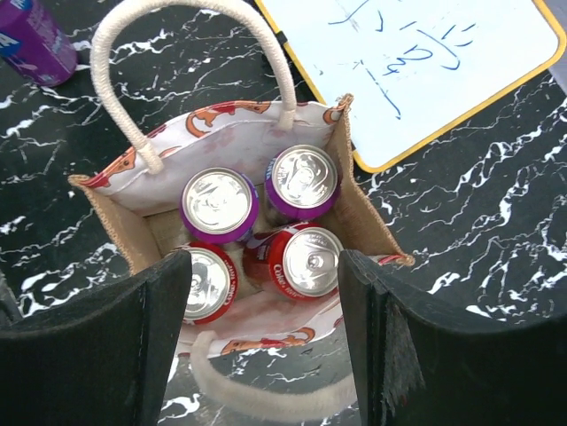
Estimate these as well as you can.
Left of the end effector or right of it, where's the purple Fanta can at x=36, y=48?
left
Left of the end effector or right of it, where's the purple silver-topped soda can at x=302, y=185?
right
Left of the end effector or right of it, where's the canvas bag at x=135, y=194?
left
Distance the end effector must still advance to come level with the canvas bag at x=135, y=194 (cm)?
11.4
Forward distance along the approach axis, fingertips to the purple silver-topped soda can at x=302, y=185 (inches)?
4.6
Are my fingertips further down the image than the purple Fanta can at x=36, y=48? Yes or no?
Yes
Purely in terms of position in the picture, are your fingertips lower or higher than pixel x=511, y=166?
Lower
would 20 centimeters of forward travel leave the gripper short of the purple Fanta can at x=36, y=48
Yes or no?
Yes
